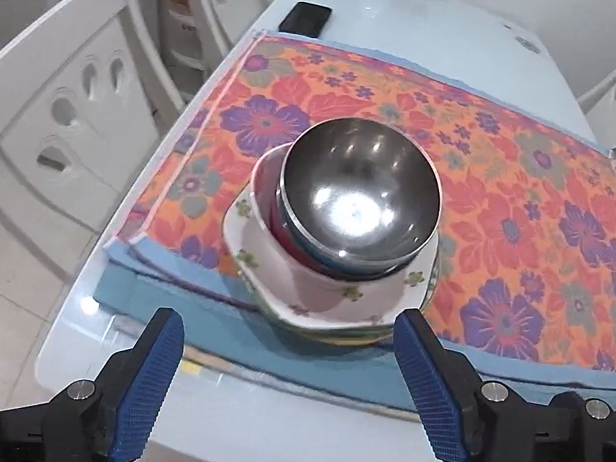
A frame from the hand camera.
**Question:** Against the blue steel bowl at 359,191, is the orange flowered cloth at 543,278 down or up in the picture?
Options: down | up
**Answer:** down

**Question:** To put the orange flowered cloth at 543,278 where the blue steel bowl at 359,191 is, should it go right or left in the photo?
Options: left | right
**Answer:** left

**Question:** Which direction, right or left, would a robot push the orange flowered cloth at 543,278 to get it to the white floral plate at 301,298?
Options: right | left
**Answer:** left

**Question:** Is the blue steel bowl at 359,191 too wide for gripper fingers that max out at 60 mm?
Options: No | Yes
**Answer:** Yes

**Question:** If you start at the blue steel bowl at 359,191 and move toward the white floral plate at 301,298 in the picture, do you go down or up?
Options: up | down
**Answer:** down

